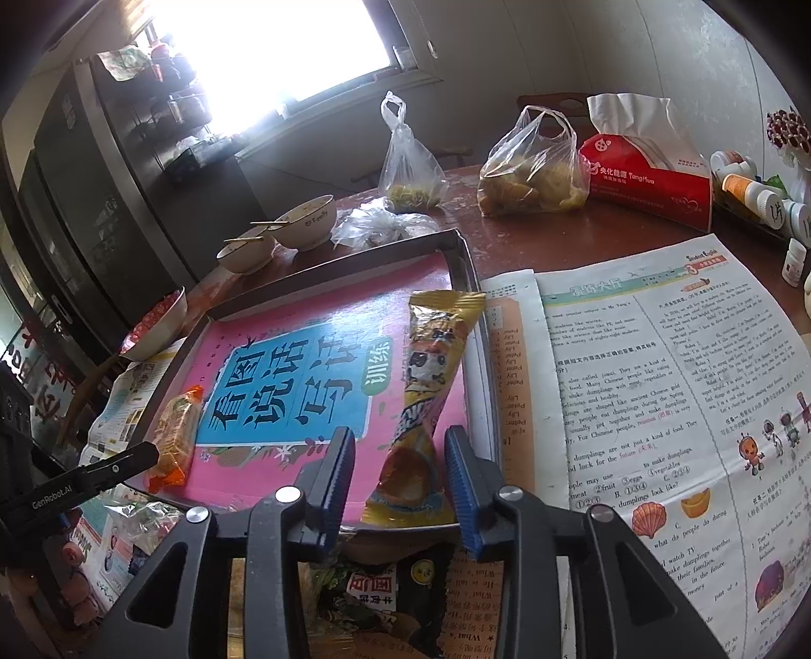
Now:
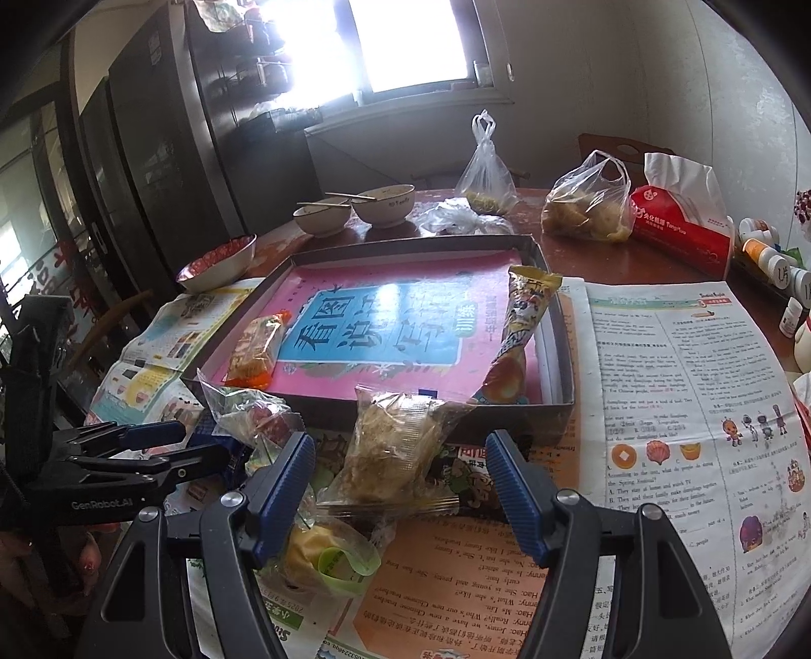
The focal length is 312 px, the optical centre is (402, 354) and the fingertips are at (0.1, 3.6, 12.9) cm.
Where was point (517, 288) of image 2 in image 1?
[416, 330]
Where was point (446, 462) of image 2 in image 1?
[336, 594]
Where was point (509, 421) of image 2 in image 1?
[407, 549]
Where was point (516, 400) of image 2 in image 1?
[424, 503]
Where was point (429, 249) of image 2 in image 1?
[340, 273]
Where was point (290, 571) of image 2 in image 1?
out of view
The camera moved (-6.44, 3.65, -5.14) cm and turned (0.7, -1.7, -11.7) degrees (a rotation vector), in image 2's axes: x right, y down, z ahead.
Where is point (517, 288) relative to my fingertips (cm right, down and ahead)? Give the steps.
In image 1: (416, 330)
Lens distortion: too large to triangulate
Depth ≈ 19.4 cm
Right of the camera ≈ 7.6 cm
Down from the camera ≈ -4.4 cm
Offset = (right, down, depth) - fingertips = (7.6, -4.4, 19.4) - (0.1, 3.6, 12.9) = (7.5, -8.0, 6.5) cm
Between the fingers? no
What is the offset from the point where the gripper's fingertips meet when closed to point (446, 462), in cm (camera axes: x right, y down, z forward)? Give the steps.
In image 1: (336, 594)
Lens distortion: too large to triangulate
Depth ≈ 14.6 cm
Right of the camera ≈ 2.2 cm
Down from the camera ≈ 5.3 cm
Offset = (right, down, depth) - fingertips = (2.2, 5.3, 14.6) - (0.1, 3.6, 12.9) = (2.1, 1.7, 1.7) cm
Between the fingers? no
